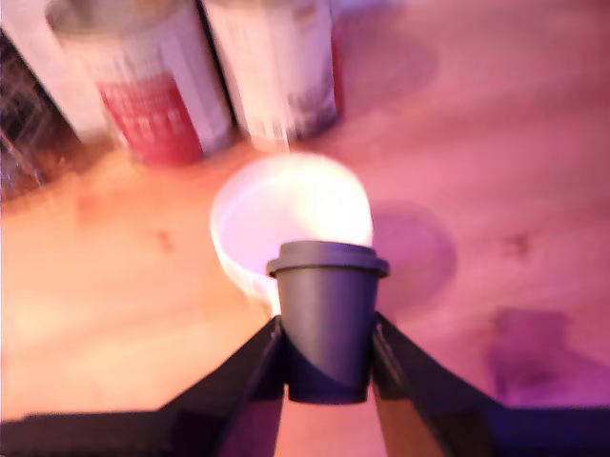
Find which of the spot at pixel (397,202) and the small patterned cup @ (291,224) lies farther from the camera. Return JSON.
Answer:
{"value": "spot at pixel (397,202)"}
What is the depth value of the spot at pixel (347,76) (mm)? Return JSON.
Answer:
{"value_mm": 418}
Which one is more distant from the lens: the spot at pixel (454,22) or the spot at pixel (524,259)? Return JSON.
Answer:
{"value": "spot at pixel (454,22)"}
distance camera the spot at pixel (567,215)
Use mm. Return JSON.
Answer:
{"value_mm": 301}
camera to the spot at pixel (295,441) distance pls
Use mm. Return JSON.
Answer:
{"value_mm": 235}
